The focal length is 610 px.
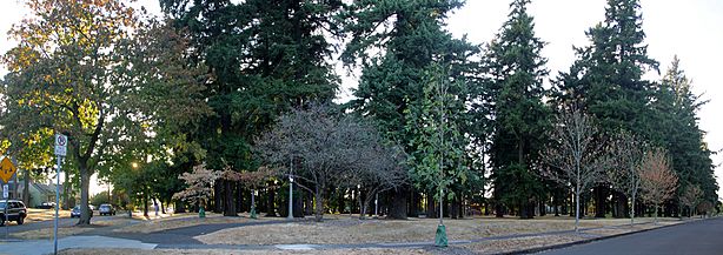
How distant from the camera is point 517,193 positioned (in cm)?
5262

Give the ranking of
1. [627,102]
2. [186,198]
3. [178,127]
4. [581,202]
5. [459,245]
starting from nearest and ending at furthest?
[459,245] → [178,127] → [186,198] → [627,102] → [581,202]

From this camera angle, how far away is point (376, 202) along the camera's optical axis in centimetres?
6631

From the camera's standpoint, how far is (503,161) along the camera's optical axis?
2306 inches

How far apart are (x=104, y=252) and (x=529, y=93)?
143 ft

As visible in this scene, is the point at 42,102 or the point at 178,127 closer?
the point at 42,102

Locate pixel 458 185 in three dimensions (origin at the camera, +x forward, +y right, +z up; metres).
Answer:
(41.94, 6.65, -3.95)

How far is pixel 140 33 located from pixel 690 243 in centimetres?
2660

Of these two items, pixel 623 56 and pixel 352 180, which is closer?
pixel 352 180

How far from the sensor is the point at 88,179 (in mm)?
32094

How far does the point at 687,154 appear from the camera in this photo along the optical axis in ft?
230

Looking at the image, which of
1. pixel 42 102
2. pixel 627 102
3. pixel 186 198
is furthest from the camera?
pixel 627 102

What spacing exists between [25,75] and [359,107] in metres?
17.6

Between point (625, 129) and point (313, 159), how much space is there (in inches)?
1451

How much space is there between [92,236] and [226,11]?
18920 millimetres

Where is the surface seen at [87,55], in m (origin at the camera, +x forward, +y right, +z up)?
(29.72, -13.28, 3.49)

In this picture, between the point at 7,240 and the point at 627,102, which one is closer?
the point at 7,240

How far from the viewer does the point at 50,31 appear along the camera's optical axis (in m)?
29.3

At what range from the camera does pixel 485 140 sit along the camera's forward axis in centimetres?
6144

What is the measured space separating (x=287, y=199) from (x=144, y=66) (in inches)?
629

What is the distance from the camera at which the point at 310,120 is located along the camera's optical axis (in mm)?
29656

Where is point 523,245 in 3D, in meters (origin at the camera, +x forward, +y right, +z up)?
(20.88, 5.52, -4.01)

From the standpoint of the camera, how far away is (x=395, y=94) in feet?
117
